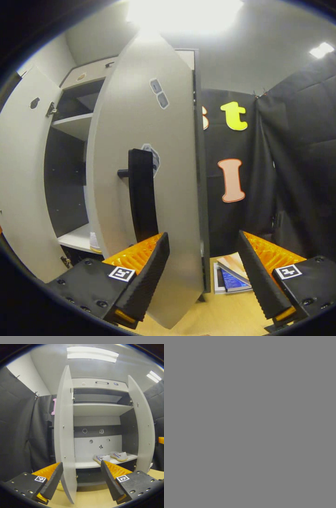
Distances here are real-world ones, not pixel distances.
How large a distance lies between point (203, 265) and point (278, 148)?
91.5cm

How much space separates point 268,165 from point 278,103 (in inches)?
21.02

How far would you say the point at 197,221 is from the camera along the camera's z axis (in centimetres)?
31.4

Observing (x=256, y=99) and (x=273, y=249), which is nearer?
(x=273, y=249)

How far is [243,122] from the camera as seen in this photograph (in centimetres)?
99.2

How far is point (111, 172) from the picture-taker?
6.65 inches

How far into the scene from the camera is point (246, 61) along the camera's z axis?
932 mm

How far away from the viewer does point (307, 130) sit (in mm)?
497

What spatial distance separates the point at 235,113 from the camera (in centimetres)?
100.9

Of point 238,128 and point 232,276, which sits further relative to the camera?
point 238,128

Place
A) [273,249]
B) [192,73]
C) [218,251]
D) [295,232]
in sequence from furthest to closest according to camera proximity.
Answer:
[218,251] → [295,232] → [192,73] → [273,249]

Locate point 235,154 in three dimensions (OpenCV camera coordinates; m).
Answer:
(0.456, -0.107, 0.943)

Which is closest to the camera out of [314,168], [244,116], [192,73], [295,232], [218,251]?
[192,73]

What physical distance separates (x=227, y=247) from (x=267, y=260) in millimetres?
991

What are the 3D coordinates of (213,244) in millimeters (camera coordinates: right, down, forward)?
(282, 586, 844)

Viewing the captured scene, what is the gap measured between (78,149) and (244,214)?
106.6 cm

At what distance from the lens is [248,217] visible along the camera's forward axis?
0.854 metres

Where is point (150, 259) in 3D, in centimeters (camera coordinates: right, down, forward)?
(-1.9, 8.1, 9.8)

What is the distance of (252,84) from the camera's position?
1049mm

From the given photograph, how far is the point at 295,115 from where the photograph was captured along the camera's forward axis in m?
0.581

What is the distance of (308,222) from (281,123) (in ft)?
2.421

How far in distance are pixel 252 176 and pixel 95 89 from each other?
1.077 m
